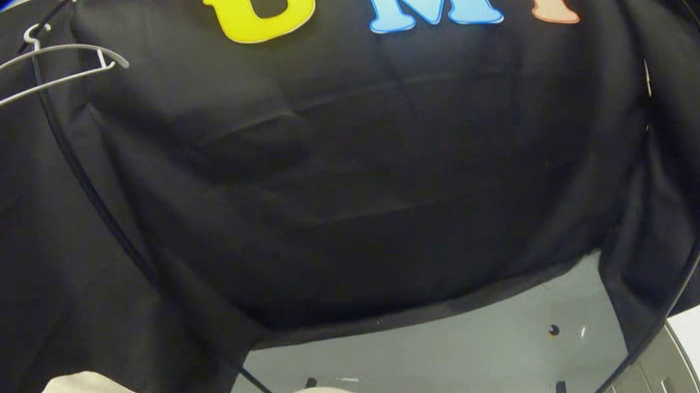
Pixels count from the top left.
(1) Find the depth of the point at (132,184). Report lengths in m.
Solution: 0.860 metres
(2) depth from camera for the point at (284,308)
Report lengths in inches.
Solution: 44.8 inches
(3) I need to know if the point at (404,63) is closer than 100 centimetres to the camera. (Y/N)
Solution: Y
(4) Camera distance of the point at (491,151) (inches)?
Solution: 33.7 inches
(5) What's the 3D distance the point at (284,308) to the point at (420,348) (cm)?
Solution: 56.3 centimetres
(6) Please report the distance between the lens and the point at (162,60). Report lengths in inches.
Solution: 28.1 inches
